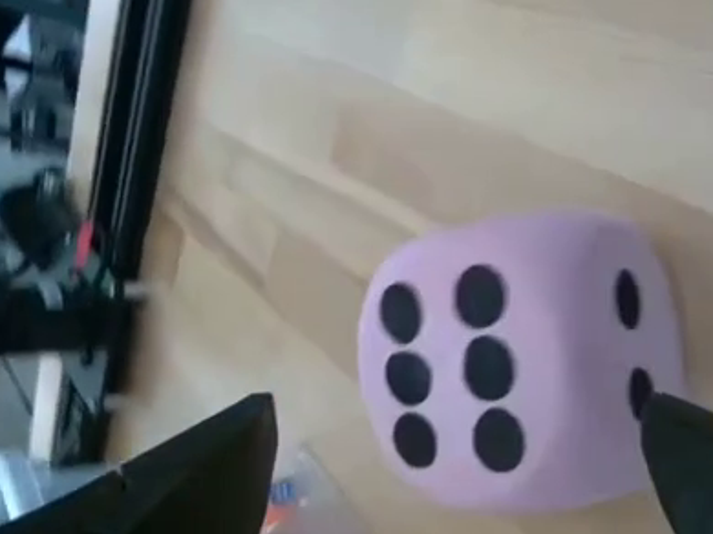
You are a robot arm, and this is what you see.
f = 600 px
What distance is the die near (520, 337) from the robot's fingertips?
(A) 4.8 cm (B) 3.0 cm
(A) 4.8 cm
